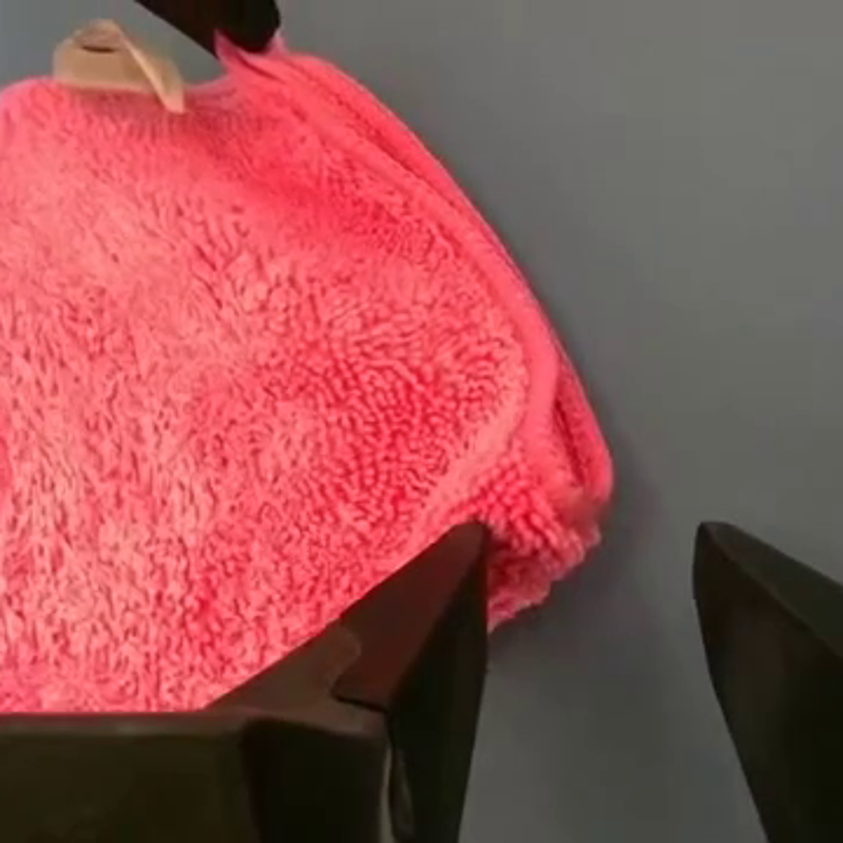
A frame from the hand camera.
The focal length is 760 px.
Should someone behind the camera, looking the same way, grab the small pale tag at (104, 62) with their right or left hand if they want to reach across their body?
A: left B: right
B
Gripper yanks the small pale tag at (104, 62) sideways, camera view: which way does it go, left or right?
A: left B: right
B
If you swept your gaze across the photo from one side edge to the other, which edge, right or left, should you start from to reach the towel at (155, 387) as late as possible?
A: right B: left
A
